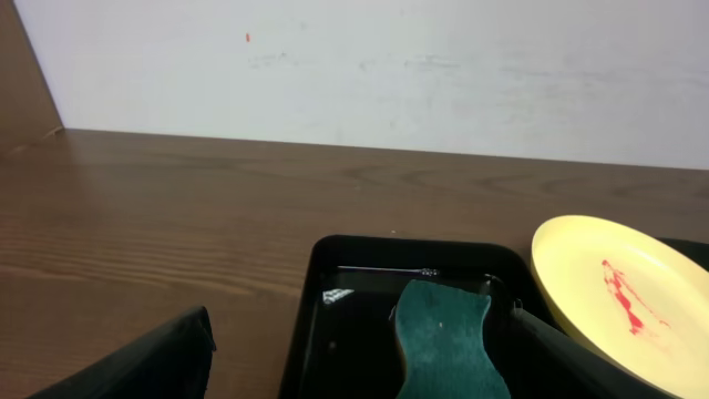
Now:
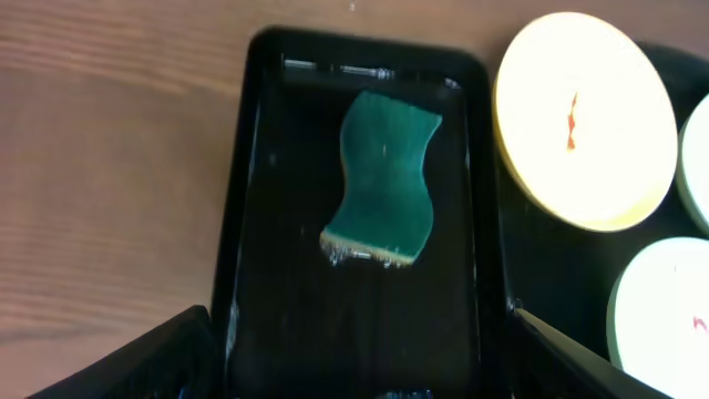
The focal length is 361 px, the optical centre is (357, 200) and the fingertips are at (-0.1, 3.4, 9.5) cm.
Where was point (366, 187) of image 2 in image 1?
[428, 362]
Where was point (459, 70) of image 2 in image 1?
[495, 262]
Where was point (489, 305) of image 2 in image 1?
out of view
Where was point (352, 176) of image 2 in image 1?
[412, 353]
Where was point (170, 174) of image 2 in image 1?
[228, 364]
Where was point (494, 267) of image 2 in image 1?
out of view
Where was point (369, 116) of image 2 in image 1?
[420, 298]
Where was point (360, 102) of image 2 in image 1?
[410, 287]
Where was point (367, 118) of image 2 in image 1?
[418, 299]
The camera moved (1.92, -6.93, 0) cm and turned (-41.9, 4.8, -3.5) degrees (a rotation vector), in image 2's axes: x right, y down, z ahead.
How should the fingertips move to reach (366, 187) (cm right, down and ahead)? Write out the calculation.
Same point in image 1: (428, 362)
Lens distortion: small
Without the rotation = (428, 362) rotated by (41.9, -4.8, 3.5) degrees = (392, 87)
Shift in y = 87 - 187 = -100 px
Pixels from centre = 87 - 200 = -113 px
Depth = (focal length * move down - pixels from centre * move ahead) / shift = (361 * (-6.93) - (-113) * 0) / (-100) = (-2501.73 - 0) / (-100) = -2501.73 / (-100) = 25.0 cm
Right of the camera = (x - centre x) * depth / focal length = (366 - 357) * 25.0 / 361 = 0.6 cm
Down from the camera = (y - centre y) * depth / focal length = (187 - 200) * 25.0 / 361 = -0.9 cm
Offset = (right, down, depth) - fingertips = (0.6, -0.9, 25.0) - (-0.1, 3.4, 9.5) = (0.7, -4.3, 15.5) cm
Between the fingers? no
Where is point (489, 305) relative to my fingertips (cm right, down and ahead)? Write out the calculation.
Same point in image 1: out of view, so can't triangulate
Depth by eye ~ 25.9 cm
Right of the camera = (x - centre x) * depth / focal length = (489 - 357) * 25.9 / 361 = 9.5 cm
Down from the camera = (y - centre y) * depth / focal length = (305 - 200) * 25.9 / 361 = 7.5 cm
Offset = (right, down, depth) - fingertips = (9.5, 7.5, 25.9) - (-0.1, 3.4, 9.5) = (9.6, 4.1, 16.4) cm
Between the fingers? no
